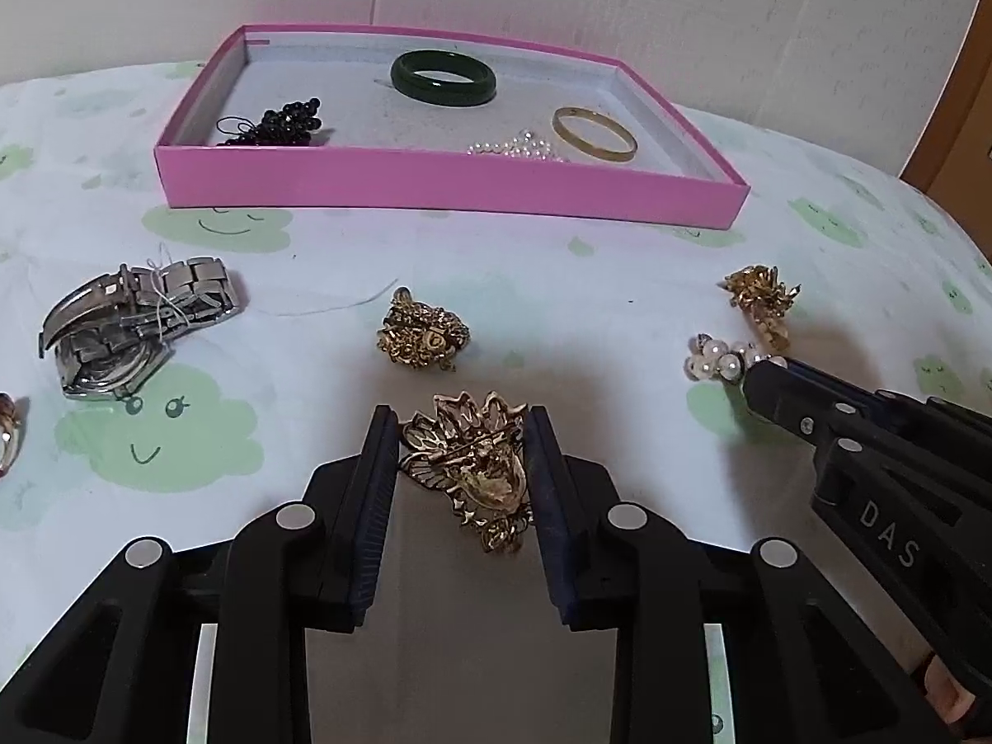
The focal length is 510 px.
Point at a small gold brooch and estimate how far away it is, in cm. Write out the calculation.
Position in the image: (422, 330)
Edge pixels: (385, 316), (456, 354)
Span in the image = sqrt((456 - 385)^2 + (354 - 316)^2) = 81 px
Real span ≈ 2.7 cm
Distance = focal length * real span / span in the image = 510 * 2.7 / 81 = 17.0 cm
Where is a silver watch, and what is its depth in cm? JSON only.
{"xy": [132, 320], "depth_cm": 13.6}
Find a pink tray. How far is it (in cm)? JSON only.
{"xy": [445, 188], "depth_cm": 21.4}
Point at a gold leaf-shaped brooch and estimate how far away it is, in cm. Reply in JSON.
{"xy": [474, 462], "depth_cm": 12.8}
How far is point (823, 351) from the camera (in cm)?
20.3
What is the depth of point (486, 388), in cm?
16.0
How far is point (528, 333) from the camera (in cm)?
18.0
